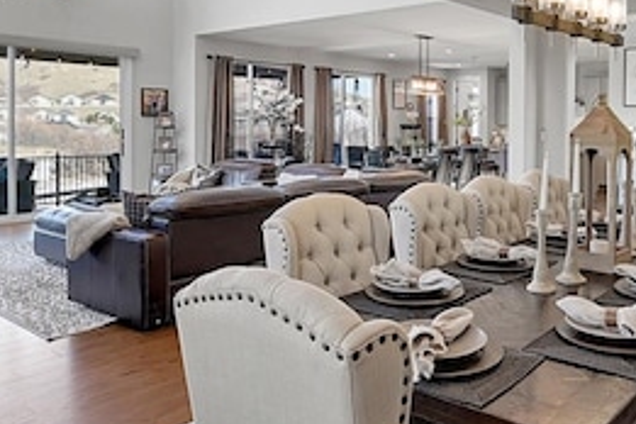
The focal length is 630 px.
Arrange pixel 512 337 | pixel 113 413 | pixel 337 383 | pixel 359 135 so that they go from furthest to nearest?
pixel 359 135 → pixel 113 413 → pixel 512 337 → pixel 337 383

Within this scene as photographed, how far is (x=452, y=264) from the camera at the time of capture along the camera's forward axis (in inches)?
107

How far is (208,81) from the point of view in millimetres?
10118

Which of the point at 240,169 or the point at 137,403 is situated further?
the point at 240,169

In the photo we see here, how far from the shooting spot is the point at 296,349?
114 cm

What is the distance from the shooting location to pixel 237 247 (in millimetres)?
4902

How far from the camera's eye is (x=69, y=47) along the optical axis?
925 cm

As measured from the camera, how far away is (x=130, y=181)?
10.1 meters

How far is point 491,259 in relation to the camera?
8.62 ft

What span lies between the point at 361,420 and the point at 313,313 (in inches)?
7.6

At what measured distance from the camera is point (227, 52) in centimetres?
1035

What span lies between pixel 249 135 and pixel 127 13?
2705 mm

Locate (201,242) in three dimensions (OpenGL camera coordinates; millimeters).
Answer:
(-762, -177, -4650)

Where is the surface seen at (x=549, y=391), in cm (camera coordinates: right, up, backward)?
(57, -42, -150)

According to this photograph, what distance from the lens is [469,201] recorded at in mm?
3244

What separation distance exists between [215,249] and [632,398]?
3.63 meters

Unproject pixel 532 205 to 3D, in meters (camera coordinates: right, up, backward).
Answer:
(1.29, 0.04, -3.58)

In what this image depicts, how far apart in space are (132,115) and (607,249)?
8.63m

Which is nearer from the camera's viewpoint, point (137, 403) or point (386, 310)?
point (386, 310)

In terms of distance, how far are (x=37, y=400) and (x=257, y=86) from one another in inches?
319

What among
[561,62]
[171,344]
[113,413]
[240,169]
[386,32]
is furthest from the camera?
[386,32]

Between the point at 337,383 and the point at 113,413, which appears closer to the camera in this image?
the point at 337,383

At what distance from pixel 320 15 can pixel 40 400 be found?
224 inches
